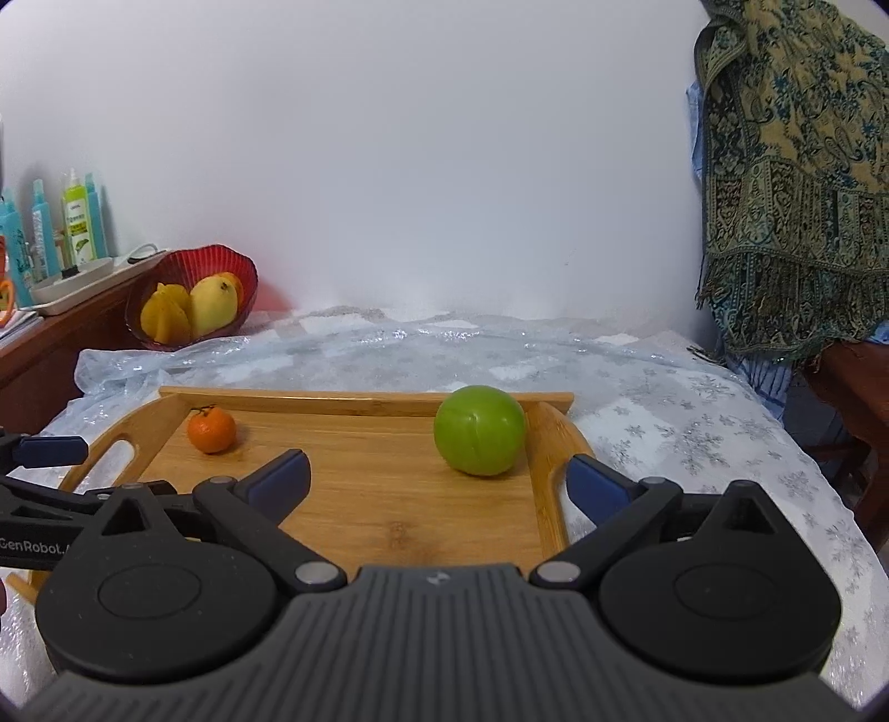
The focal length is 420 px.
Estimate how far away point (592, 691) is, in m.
0.033
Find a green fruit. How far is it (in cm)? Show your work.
Location: (479, 422)
Endpoints: (435, 415), (522, 444)
Apparent span = √((522 - 435)² + (444 - 415)²) = 92 px
Real span ≈ 5.8 cm
Distance from the camera = focal length · real span / apparent span = 420 · 5.8 / 92 = 26.5 cm
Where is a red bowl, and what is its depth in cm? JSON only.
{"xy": [180, 266], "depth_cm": 60.0}
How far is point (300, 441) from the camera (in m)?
0.304
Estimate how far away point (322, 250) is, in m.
0.644
